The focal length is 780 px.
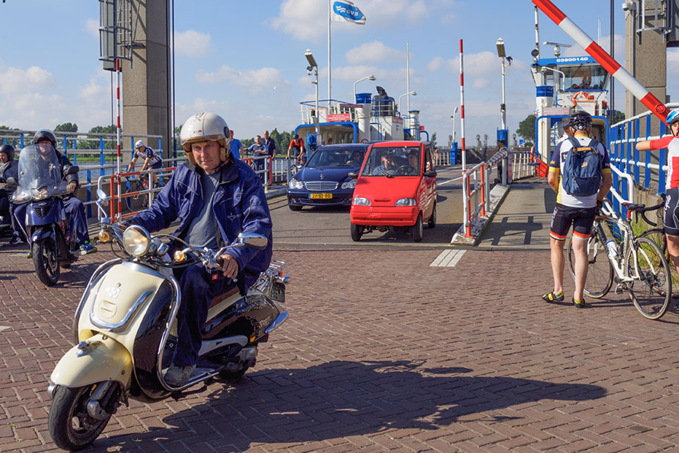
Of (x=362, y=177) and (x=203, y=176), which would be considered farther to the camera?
(x=362, y=177)

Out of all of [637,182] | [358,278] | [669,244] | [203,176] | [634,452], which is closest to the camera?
[634,452]

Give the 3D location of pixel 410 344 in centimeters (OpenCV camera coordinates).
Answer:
(56, 94, 625)

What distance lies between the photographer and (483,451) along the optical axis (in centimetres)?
401

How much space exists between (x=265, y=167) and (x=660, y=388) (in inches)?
789

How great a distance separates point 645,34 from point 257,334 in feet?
39.4

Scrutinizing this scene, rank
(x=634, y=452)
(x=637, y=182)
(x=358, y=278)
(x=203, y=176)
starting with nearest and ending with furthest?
(x=634, y=452) → (x=203, y=176) → (x=358, y=278) → (x=637, y=182)

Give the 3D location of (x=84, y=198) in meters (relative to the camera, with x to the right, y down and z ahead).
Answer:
(-5.49, -0.60, 16.81)

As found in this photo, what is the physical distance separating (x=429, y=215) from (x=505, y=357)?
28.3 ft

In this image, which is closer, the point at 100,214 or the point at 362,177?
the point at 100,214

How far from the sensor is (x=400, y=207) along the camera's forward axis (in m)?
13.0

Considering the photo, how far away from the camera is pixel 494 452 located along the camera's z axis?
13.1 feet

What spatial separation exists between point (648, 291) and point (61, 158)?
679cm

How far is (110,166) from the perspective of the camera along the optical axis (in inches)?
687

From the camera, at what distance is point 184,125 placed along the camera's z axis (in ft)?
15.2

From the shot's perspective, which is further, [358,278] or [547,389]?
[358,278]

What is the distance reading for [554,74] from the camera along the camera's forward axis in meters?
28.0

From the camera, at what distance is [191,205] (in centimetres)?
470

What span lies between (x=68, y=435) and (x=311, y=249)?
341 inches

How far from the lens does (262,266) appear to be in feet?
15.3

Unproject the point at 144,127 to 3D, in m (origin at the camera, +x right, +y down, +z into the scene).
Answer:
(-5.18, -2.64, 20.84)

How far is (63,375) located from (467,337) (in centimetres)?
359

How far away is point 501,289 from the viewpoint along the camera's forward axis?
28.5ft
